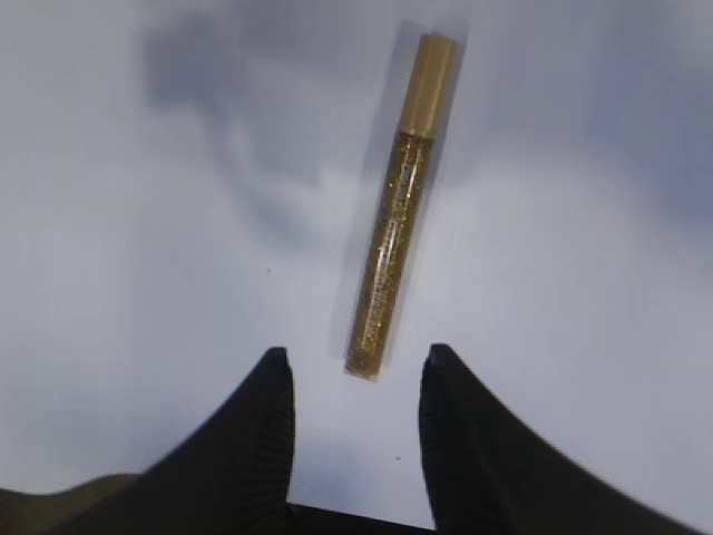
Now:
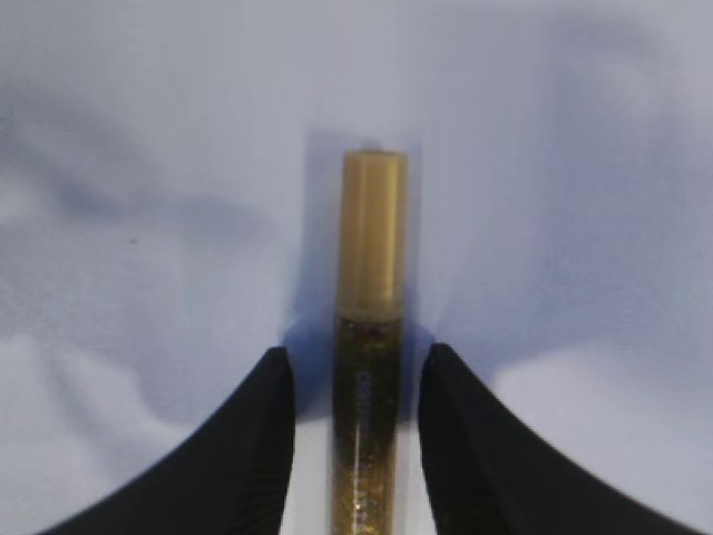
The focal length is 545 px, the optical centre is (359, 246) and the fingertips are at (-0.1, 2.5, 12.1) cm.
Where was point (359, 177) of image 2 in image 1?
[427, 53]
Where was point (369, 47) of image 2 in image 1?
out of view
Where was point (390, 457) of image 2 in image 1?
[411, 222]
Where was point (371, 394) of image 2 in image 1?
[408, 178]
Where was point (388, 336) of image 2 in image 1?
[424, 148]
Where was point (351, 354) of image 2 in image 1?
[401, 153]
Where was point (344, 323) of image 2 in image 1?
[401, 135]
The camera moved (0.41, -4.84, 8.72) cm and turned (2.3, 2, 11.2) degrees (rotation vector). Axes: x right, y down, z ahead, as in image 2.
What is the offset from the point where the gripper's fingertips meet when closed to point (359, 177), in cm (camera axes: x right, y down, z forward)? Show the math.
In image 1: (427, 53)
Lens distortion: small
Without the rotation = (427, 53) rotated by (-2.3, -2, -11.2) degrees = (371, 70)
Parallax in y = 70 - 177 = -107 px
Pixels from centre = 70 - 246 = -176 px
Depth = (focal length * move down - pixels from centre * move ahead) / parallax = (545 * (-4.84) - (-176) * 8.72) / (-107) = (-2637.8 - (-1534.72)) / (-107) = -1103.08 / (-107) = 10.3 cm
Right of the camera = (x - centre x) * depth / focal length = (359 - 359) * 10.3 / 545 = 0.0 cm
Down from the camera = (y - centre y) * depth / focal length = (177 - 246) * 10.3 / 545 = -1.3 cm
Offset = (right, down, depth) - fingertips = (0.0, -1.3, 10.3) - (-0.1, 2.5, 12.1) = (0.1, -3.8, -1.8) cm
If I closed now, would that point be between the fingertips? no
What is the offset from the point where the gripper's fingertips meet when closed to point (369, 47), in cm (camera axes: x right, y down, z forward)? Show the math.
In image 1: out of view, so can't triangulate
Depth: about 10.6 cm
Right of the camera = (x - centre x) * depth / focal length = (369 - 359) * 10.6 / 545 = 0.2 cm
Down from the camera = (y - centre y) * depth / focal length = (47 - 246) * 10.6 / 545 = -3.9 cm
Offset = (right, down, depth) - fingertips = (0.2, -3.9, 10.6) - (-0.1, 2.5, 12.1) = (0.3, -6.4, -1.5) cm
If I closed now, would that point be between the fingertips? no
